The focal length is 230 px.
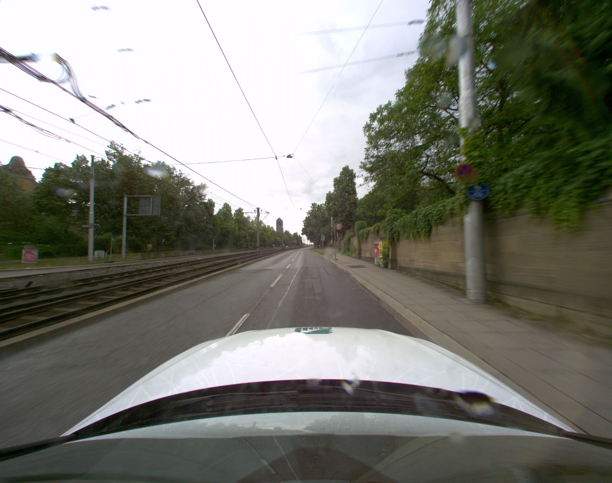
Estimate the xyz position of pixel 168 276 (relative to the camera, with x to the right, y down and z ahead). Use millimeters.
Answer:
(-7026, 1802, 11390)

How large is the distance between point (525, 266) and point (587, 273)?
0.99 metres

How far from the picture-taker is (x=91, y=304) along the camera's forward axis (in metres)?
6.77

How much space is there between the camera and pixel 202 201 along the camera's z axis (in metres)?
40.3

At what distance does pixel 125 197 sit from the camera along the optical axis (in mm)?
26542

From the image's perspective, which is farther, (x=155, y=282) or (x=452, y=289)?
(x=155, y=282)

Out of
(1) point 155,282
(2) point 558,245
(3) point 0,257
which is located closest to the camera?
(2) point 558,245

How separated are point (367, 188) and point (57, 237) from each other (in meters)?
34.1

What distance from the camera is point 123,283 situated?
30.8ft

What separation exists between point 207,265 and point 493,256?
1581 centimetres

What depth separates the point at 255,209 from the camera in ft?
130

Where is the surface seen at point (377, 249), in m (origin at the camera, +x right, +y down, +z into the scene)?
(3.96, 0.53, 13.53)

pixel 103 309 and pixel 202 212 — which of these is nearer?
pixel 103 309

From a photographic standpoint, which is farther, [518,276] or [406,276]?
[406,276]

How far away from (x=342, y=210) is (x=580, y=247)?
38565mm

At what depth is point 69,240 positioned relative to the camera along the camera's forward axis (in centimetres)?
2600

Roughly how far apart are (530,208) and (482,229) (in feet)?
4.65

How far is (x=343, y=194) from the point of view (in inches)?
1672

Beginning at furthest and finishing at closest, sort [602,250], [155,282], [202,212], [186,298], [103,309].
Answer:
[202,212]
[155,282]
[186,298]
[103,309]
[602,250]

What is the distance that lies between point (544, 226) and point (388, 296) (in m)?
3.18

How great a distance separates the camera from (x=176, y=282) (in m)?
9.47

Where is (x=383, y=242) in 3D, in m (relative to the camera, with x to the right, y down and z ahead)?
(3.95, 0.11, 12.39)

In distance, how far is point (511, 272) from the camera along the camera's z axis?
4.68 meters
